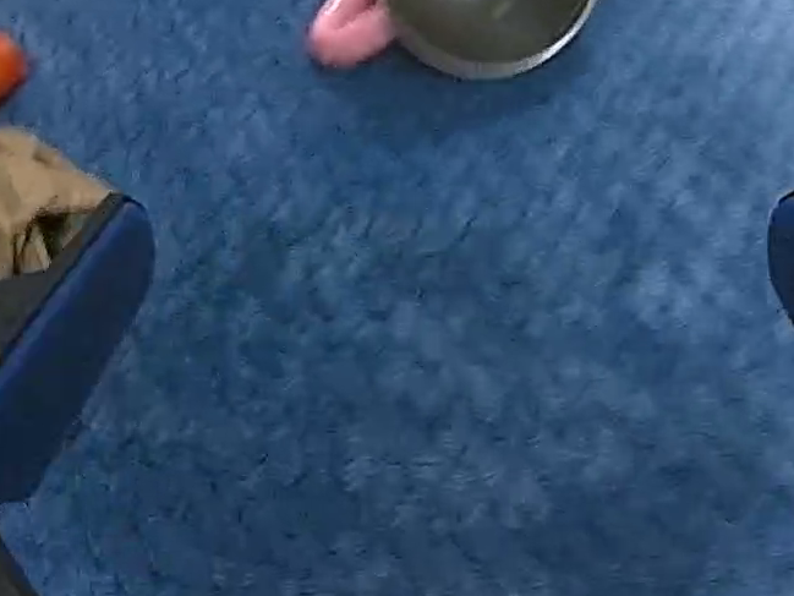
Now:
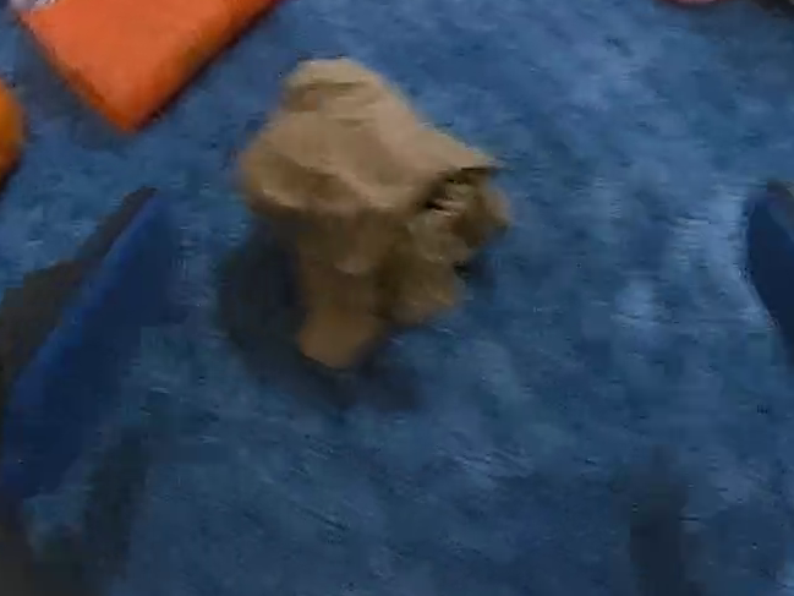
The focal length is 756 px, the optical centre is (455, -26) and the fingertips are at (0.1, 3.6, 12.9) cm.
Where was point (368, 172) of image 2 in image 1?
[2, 204]
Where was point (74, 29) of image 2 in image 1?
out of view
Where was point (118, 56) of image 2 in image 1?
out of view
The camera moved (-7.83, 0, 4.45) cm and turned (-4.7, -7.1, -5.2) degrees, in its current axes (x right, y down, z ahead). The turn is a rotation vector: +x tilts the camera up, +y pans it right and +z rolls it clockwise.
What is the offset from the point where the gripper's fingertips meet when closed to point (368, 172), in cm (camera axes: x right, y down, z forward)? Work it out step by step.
Match in image 1: (2, 204)
Lens distortion: too large to triangulate
Depth by eye ≈ 12.5 cm
Right of the camera = (x − centre x) × depth / focal length = (368 − 455) × 12.5 / 756 = -1.4 cm
Down from the camera = (y − centre y) × depth / focal length = (172 − (-26)) × 12.5 / 756 = 3.3 cm
From the fingertips = (right, down, depth) − fingertips = (-1.4, 3.3, 12.5) − (0.1, 3.6, 12.9) = (-1.5, -0.3, -0.4) cm
Would closing now pinch that exact spot? yes
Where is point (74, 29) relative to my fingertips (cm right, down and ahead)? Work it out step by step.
Match in image 1: out of view, so can't triangulate
Depth by eye ≈ 18.2 cm
Right of the camera ≈ -10.1 cm
Down from the camera ≈ 1.5 cm
From the fingertips = (right, down, depth) − fingertips = (-10.1, 1.5, 18.2) − (0.1, 3.6, 12.9) = (-10.2, -2.1, 5.3) cm
Would closing now pinch that exact spot? no
